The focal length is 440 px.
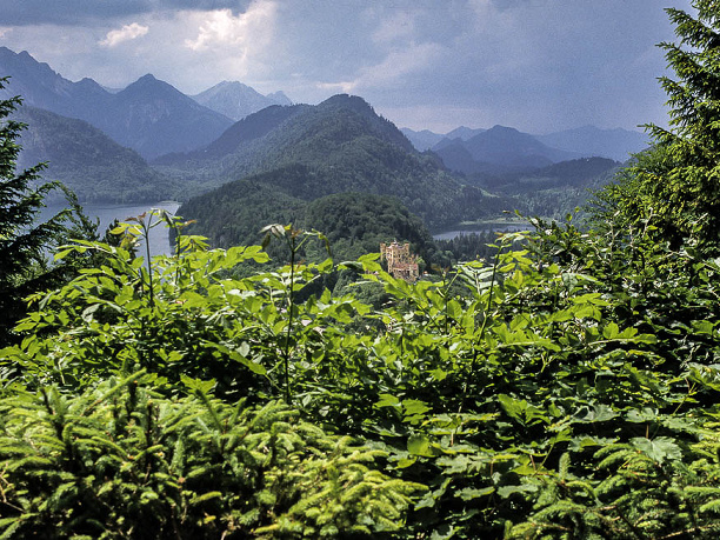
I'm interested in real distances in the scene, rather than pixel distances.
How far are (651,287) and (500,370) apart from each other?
1275 mm

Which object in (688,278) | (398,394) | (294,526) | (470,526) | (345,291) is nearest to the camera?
(294,526)

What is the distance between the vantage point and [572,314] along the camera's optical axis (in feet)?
6.07

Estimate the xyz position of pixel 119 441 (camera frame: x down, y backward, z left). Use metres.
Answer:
(0.43, -1.12, 0.61)

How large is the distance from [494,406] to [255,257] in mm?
1207

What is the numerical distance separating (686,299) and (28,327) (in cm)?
331

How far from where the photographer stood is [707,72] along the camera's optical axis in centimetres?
1330

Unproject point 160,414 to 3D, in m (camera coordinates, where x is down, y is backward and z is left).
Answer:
(0.39, -1.18, 0.53)

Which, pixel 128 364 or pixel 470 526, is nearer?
pixel 470 526

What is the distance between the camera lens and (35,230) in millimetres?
13822

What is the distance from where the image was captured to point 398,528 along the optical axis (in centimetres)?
110

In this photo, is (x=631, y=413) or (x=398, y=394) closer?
(x=631, y=413)

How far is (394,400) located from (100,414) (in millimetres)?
845

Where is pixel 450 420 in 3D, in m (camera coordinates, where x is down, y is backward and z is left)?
(0.48, -1.40, -0.29)

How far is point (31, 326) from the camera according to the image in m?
2.05

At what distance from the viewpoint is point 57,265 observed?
49.7 feet

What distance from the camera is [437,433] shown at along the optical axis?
1.34m

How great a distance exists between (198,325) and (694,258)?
2927 millimetres

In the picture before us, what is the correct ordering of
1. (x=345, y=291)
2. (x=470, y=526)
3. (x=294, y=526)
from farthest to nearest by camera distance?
(x=345, y=291)
(x=470, y=526)
(x=294, y=526)

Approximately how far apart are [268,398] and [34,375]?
1.03 m

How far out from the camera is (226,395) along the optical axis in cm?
175

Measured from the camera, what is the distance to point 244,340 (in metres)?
1.77

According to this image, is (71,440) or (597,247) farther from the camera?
(597,247)
